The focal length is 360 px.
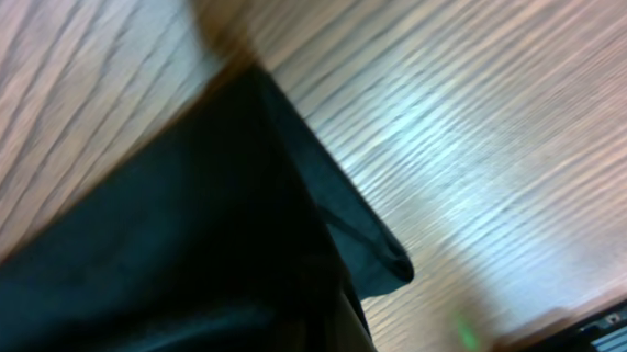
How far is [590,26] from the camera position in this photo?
0.163m

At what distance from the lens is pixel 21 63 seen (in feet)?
0.468

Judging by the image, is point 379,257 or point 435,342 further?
point 435,342

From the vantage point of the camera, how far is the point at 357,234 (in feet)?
0.715

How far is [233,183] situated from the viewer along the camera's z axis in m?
0.184

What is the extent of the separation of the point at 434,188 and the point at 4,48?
8.40 inches

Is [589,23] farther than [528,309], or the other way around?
[528,309]

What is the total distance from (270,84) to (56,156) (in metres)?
0.109

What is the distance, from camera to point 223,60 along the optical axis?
152mm

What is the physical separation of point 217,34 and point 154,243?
122mm

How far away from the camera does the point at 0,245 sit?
0.642 ft

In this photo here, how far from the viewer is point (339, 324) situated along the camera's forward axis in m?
0.069

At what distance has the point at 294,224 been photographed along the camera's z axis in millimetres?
198

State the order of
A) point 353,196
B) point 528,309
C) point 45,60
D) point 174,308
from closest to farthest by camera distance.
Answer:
1. point 45,60
2. point 353,196
3. point 174,308
4. point 528,309

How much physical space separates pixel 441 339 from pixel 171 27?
0.320 metres

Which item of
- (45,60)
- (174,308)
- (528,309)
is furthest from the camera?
(528,309)

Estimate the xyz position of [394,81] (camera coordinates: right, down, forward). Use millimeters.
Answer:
(38, -45, 167)

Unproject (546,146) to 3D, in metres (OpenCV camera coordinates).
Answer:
(0.133, -0.017, 0.202)

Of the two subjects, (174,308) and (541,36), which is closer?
(541,36)

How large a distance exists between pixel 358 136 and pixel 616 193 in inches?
7.33

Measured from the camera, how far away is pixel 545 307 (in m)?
0.307

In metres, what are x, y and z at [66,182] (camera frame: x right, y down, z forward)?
(-0.124, 0.003, 0.178)

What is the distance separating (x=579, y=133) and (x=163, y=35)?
22.1cm
